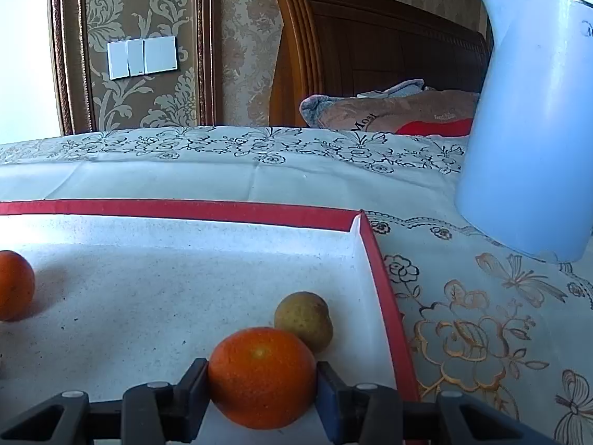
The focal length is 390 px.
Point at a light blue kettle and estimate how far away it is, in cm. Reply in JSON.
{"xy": [540, 166], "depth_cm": 24.2}
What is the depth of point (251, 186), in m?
0.354
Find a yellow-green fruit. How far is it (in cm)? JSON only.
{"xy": [303, 312], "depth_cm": 17.5}
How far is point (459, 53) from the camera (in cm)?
160.9
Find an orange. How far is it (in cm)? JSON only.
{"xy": [262, 371], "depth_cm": 12.3}
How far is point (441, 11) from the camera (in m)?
1.513
